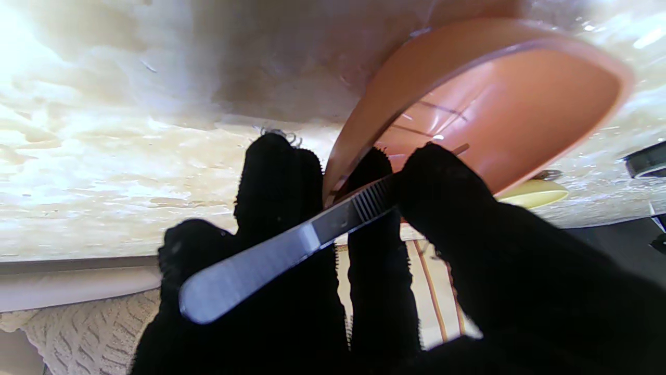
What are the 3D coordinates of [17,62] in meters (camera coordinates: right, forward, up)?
(-0.098, 0.090, 0.040)

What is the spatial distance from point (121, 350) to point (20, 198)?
296 mm

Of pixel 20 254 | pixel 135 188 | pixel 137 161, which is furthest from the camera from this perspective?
pixel 20 254

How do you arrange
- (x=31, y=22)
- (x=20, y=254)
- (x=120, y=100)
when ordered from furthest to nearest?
(x=20, y=254)
(x=120, y=100)
(x=31, y=22)

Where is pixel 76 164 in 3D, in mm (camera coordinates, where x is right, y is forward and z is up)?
(-136, 156, 12)

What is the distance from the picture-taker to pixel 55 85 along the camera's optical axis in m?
0.10

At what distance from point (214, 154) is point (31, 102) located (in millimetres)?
77

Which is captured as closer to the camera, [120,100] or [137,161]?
[120,100]

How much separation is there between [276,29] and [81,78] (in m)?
0.07

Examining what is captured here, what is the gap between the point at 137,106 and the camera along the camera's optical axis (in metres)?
0.12

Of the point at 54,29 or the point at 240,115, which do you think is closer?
the point at 54,29

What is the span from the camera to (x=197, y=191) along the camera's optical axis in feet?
0.70

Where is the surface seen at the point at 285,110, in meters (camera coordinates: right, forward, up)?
(-0.016, 0.130, 0.034)

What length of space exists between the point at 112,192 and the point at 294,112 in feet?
0.51

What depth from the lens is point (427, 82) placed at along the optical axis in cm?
7.7

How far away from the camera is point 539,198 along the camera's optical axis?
0.950 ft

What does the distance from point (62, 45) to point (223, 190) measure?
140 mm

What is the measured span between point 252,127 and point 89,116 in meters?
0.07

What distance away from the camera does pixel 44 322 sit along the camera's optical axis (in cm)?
36.8

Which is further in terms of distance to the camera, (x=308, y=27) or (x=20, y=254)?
(x=20, y=254)

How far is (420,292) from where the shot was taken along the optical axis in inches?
23.37

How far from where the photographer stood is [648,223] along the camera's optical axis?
0.80m

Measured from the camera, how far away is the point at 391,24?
0.09 metres
